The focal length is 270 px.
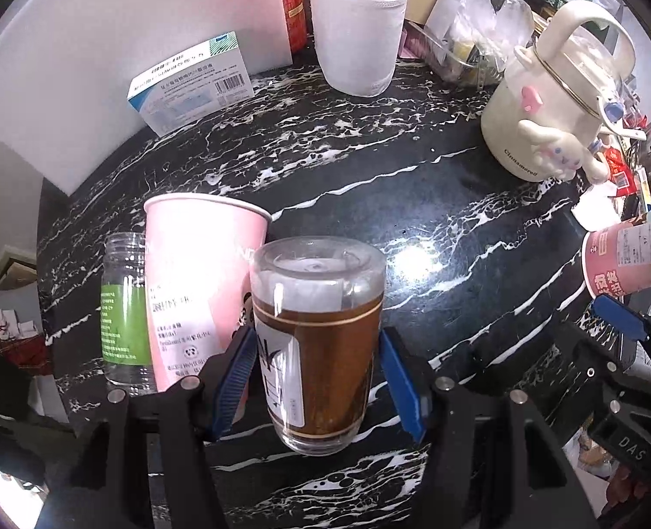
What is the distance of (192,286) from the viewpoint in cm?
12.6

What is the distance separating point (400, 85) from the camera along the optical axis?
238 mm

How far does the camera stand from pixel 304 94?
23.8cm

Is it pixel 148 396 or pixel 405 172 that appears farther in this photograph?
pixel 405 172

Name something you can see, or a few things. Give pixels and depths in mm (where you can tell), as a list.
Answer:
- small clear jar (126, 309)
- pink paper cup (194, 284): 127 mm
- glass cup (318, 345)

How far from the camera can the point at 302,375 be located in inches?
4.04

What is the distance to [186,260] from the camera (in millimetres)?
127

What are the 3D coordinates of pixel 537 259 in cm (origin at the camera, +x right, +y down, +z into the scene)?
(20.4, -0.3, 19.7)

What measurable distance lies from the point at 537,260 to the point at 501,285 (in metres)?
0.056

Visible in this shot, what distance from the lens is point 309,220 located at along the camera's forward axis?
0.210 metres

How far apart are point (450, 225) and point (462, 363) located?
115 millimetres

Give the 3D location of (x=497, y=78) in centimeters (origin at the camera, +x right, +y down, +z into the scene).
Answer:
(19.4, -20.5, 19.5)

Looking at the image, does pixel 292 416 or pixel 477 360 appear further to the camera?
pixel 477 360

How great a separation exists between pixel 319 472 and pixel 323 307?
17.4 cm

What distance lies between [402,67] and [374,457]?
1.320 feet

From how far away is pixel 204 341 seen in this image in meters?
0.127

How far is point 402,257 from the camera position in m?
0.202

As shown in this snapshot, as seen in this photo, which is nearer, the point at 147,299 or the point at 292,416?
the point at 292,416
